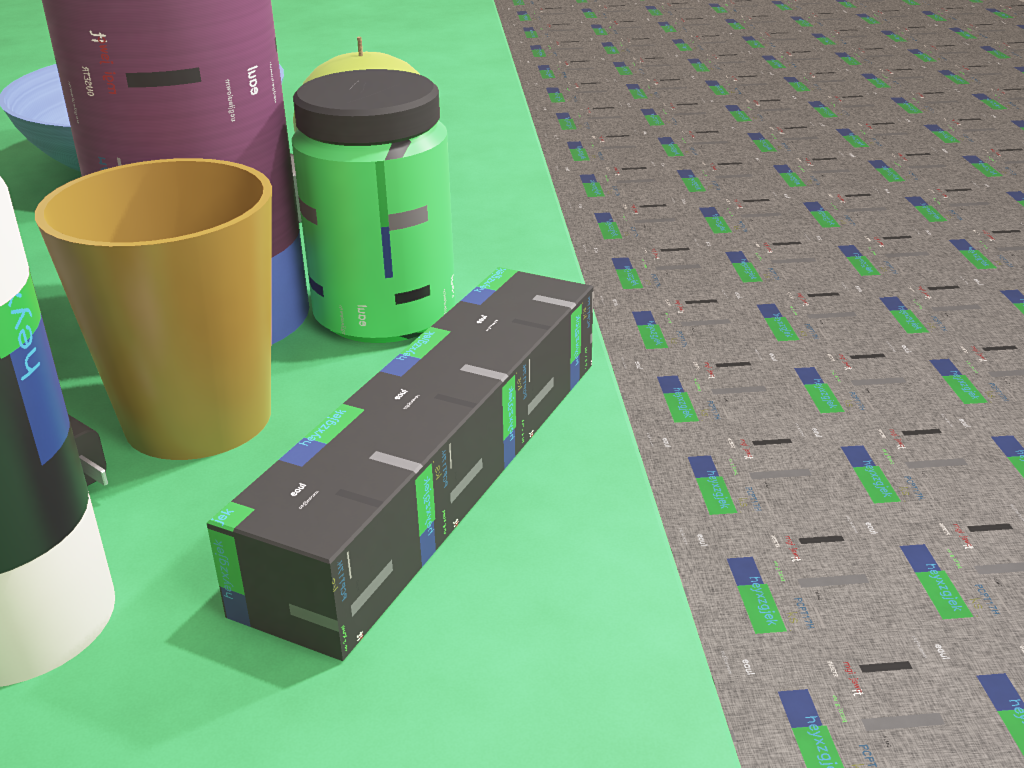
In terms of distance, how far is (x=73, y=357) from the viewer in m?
0.497

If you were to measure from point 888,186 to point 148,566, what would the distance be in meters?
2.773

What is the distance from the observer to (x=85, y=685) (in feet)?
1.086

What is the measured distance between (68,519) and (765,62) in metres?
3.822

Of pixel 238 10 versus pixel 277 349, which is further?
pixel 277 349

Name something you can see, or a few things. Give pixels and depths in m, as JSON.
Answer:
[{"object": "cup", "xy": [172, 297], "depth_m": 0.384}, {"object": "box", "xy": [400, 463], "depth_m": 0.356}]

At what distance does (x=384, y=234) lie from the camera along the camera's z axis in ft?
1.543

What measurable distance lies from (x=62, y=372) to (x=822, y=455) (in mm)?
1558

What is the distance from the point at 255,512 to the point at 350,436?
0.046 meters

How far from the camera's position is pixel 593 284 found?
242.4cm

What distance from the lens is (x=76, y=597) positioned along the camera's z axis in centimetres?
33.5

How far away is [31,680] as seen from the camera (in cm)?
33.3

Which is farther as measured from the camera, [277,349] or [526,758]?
[277,349]

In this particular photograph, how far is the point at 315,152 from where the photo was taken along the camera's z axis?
459mm

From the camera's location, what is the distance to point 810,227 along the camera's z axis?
2.660m

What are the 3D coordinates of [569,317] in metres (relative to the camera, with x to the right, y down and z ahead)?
(0.023, -0.026, 0.444)

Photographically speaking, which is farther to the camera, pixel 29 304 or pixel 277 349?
pixel 277 349

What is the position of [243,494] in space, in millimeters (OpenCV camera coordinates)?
(-82, 34, 344)
